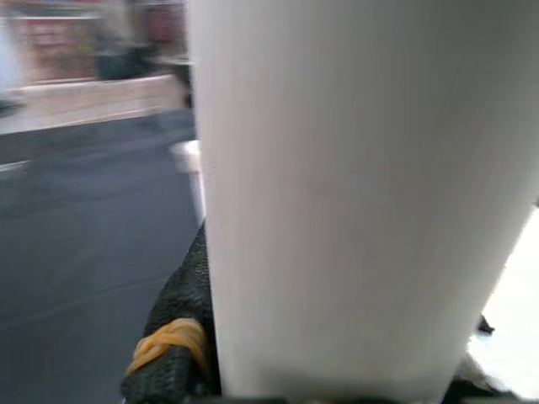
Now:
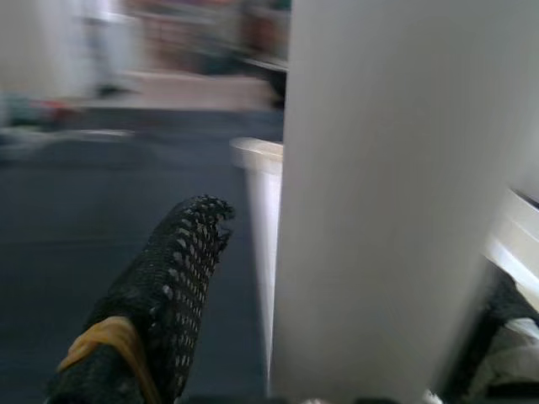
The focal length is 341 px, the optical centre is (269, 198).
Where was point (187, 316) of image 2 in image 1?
on the gripper
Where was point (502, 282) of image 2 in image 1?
on the gripper
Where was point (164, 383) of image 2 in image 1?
on the gripper
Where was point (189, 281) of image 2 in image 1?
on the gripper
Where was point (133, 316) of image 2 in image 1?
on the gripper
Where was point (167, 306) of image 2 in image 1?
on the gripper
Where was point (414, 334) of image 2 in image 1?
out of view
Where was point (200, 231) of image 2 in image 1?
on the gripper
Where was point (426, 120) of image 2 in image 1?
out of view
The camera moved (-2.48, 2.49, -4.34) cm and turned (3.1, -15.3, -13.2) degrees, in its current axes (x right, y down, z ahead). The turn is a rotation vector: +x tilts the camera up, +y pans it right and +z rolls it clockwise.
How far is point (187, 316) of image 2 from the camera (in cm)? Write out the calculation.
Match in image 1: it moves with the camera, so can't triangulate
Depth by eye: about 6.5 cm
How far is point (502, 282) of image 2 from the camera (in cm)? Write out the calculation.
Match in image 1: it moves with the camera, so can't triangulate
Depth by eye: about 6.4 cm
